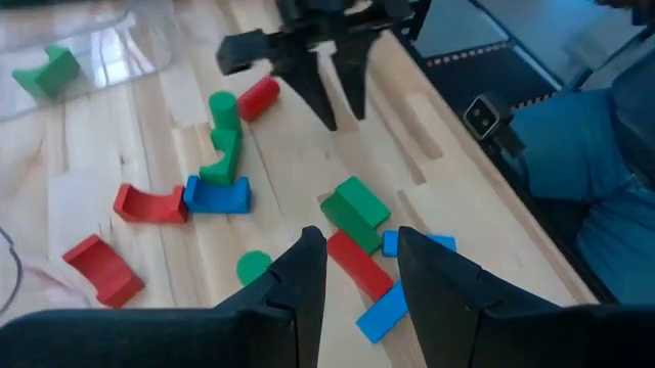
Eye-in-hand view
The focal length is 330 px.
- An arrow in the image starts at the red arch block at (139, 208) and ends at the green bar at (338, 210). Ignoring vertical movement, which way does it point, left or right?
= right
- Spin the picture a full turn in its own plane. Which side of the red arch block at (139, 208) is the green bar on then, left or right?
= right
